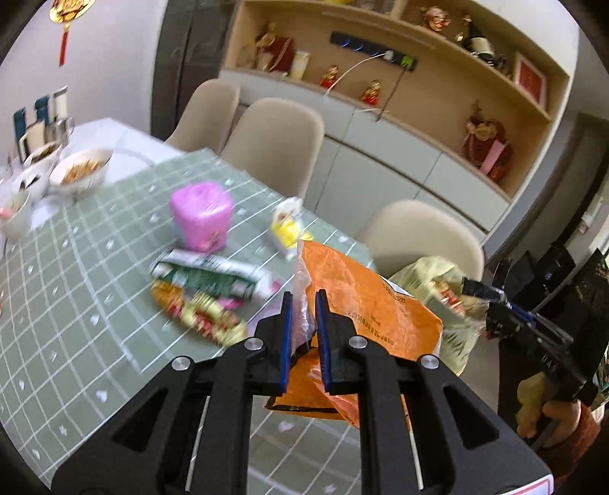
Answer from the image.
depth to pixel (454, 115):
88.8 cm
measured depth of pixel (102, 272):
26.0 cm
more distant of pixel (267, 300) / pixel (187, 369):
Pixel (267, 300)
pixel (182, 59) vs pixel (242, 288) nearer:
Pixel (242, 288)
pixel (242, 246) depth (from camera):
38.9 cm
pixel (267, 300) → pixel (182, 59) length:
172.0 cm
